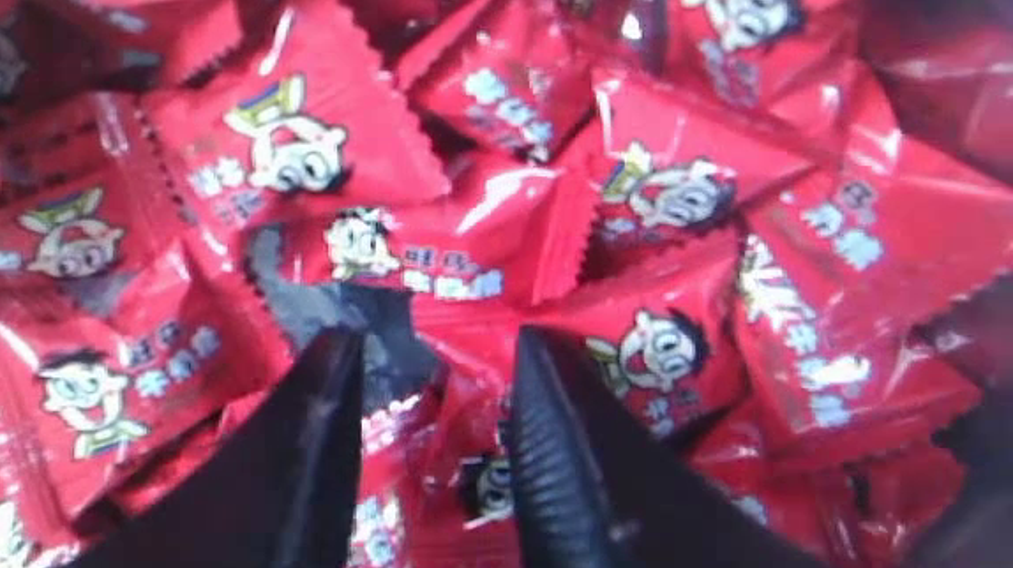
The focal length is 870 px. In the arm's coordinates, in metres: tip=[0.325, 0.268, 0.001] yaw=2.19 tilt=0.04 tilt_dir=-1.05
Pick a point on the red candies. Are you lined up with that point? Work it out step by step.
Red candies: pixel (306, 149)
Spot straight below the gripper: (441, 376)
Gap right in the image ≈ -0.017 m
Gap up in the image ≈ 0.035 m
Image right, in the arm's axes = (cos(yaw), sin(yaw)) = (cos(2.19), sin(2.19)) = (-0.580, 0.814)
Image up, in the arm's axes = (-sin(yaw), cos(yaw)) = (-0.814, -0.580)
Move = gap right × image right + gap up × image up = -0.017 × (-0.580, 0.814) + 0.035 × (-0.814, -0.580) = (-0.019, -0.034) m
Goal = tip + move = (0.325, 0.268) + (-0.019, -0.034) = (0.306, 0.234) m
Distance to move = √((-0.019)² + (-0.034)²) = 0.039 m
Lined up (within 0.02 m)? 0.039 ≥ 0.02, so no
